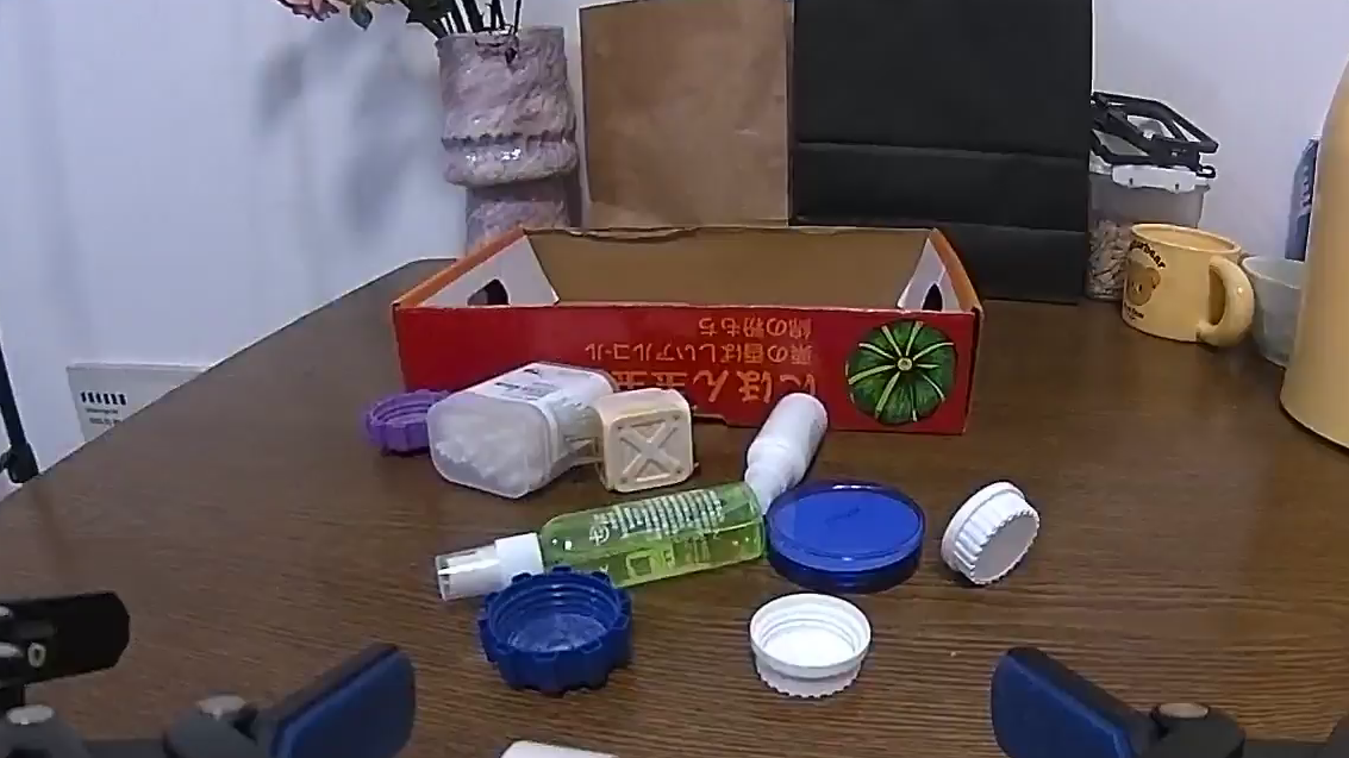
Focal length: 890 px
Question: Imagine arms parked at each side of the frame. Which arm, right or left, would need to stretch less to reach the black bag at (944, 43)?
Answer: Right

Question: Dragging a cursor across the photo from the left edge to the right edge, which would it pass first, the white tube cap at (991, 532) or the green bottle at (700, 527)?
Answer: The green bottle

